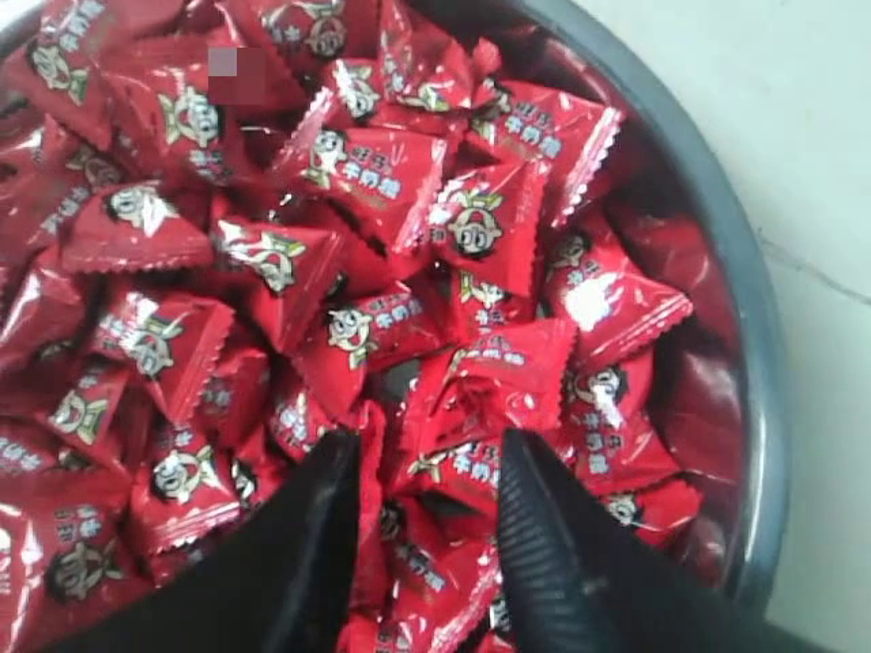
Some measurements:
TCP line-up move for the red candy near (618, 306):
Right 0.04 m; up 0.01 m.
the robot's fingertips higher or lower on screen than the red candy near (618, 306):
Lower.
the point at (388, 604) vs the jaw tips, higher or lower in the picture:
Lower.
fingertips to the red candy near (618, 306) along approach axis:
0.05 m.
